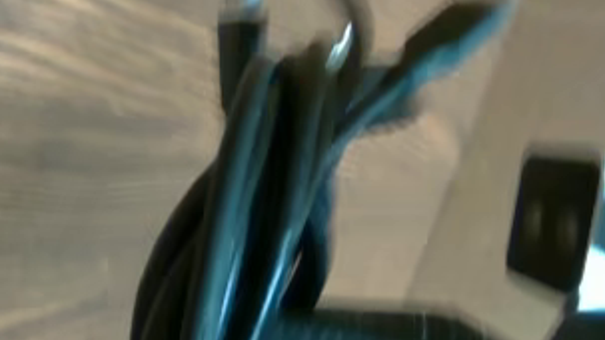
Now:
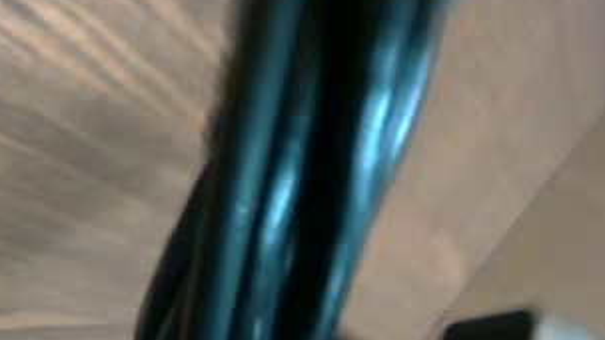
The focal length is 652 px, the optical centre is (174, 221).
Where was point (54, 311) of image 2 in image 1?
[17, 306]
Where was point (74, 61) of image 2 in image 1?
out of view
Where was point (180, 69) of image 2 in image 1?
[45, 28]
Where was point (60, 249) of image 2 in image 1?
out of view
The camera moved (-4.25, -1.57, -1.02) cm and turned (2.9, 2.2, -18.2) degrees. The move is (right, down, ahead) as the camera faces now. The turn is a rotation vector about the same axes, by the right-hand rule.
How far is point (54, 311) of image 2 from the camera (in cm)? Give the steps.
Same point in image 1: (17, 306)
Lens distortion: small
Corrected for the turn = (17, 306) rotated by (-2.9, -2.2, 18.2) degrees = (-35, 282)
Shift in x = -35 - 54 = -89 px
Pixels from centre = -35 - 174 = -209 px
Depth = (focal length * move right - pixels from centre * move ahead) / shift = (652 * (-4.25) - (-209) * (-1.02)) / (-89) = (-2771 - 213.18) / (-89) = -2984.18 / (-89) = 33.5 cm
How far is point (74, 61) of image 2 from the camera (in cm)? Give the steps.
Same point in image 1: out of view, so can't triangulate
Depth by eye: about 25.6 cm
